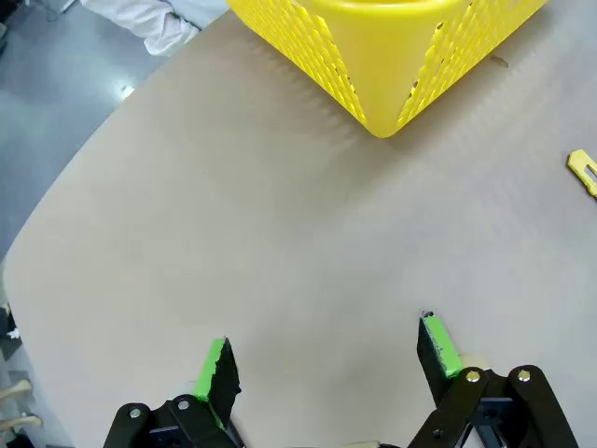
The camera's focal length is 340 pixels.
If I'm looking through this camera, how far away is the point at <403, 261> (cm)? Roughly 24.4cm.
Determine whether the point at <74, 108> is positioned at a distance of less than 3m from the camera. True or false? true
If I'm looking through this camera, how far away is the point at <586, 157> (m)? 0.216m, roughly.
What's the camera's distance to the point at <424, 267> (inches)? It's roughly 9.5in from the lens.
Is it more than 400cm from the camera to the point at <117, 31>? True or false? false
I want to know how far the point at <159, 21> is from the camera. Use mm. The camera is 417mm from the point at <159, 21>.
